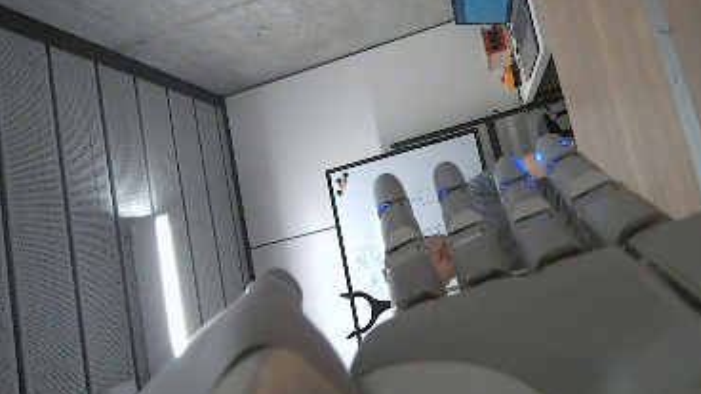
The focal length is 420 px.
Camera distance of the surface at (370, 282), in m? No need to be exact. Answer in a sentence.
Answer:
I'd estimate 2.0 metres.
What's the difference between how far the surface at (292, 229) is and how far the surface at (360, 278) is from the camera, in m? No need to be exact. Answer in a sentence.
Answer:
The gap is 0.4 metres.
Distance from camera: which is greater, the surface at (286, 158) or the surface at (140, 33)? Answer in a sentence.
Answer:
The surface at (286, 158) is the farther one.
what is distance of the surface at (311, 157) to the camera
Measure in m. No need to be exact. Tell me briefly.
Answer:
Maybe 2.5 metres.
